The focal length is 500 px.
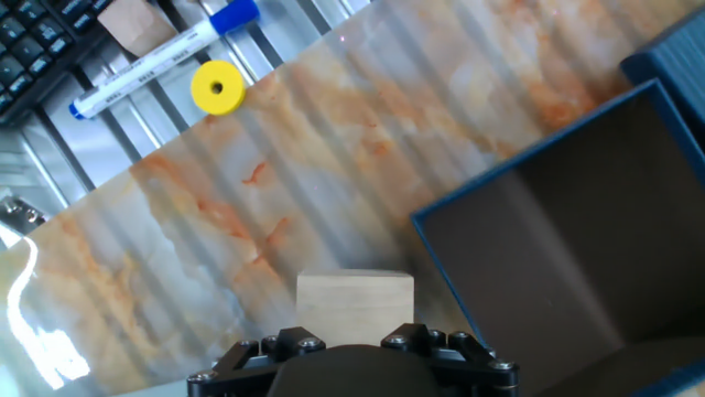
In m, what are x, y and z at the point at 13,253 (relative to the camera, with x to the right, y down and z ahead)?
(-0.246, 0.034, 0.357)

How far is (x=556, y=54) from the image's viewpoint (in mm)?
327

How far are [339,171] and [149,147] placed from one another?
0.136 metres

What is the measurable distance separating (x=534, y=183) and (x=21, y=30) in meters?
0.358

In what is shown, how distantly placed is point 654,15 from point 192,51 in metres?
0.305

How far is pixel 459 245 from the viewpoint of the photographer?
1.084 ft

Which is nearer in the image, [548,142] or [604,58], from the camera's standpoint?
[548,142]

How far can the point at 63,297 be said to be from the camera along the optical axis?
0.354 metres

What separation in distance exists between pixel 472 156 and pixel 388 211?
2.63 inches

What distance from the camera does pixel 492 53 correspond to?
330 millimetres

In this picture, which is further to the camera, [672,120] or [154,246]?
[154,246]

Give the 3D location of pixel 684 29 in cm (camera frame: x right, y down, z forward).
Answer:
(19.1, -10.3, 28.9)

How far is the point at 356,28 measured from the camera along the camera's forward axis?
13.27 inches

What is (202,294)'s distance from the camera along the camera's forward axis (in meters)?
0.346

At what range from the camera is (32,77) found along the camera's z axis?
13.19 inches

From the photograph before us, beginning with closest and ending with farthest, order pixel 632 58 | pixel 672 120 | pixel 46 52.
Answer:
pixel 672 120
pixel 632 58
pixel 46 52

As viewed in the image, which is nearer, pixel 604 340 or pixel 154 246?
pixel 604 340

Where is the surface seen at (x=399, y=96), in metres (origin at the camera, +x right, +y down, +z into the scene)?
(0.029, -0.074, 0.335)

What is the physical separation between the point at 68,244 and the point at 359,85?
23.3 cm

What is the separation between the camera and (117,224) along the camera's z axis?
350 millimetres

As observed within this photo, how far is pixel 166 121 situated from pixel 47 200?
103mm

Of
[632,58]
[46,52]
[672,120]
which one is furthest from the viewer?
[46,52]

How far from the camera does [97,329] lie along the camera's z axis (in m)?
0.352
